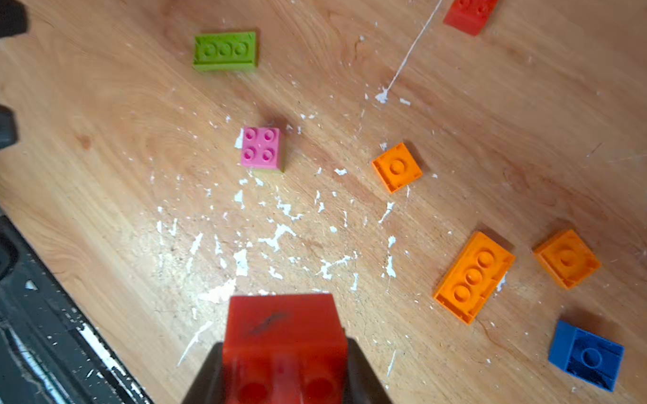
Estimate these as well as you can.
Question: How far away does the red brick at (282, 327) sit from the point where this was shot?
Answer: It's about 3.4 in away.

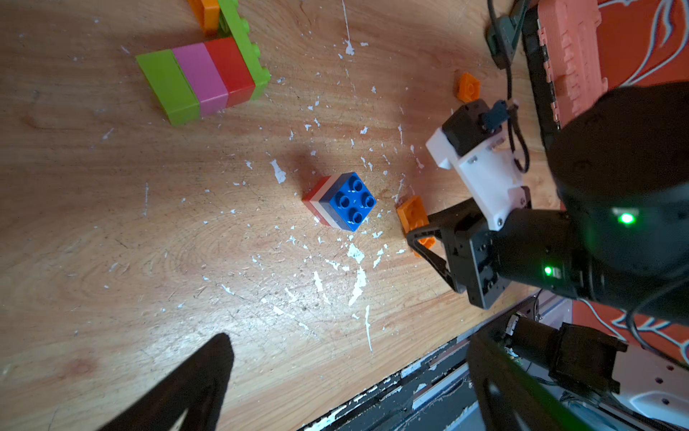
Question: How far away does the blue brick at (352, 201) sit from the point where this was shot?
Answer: It's about 7.3 in away.

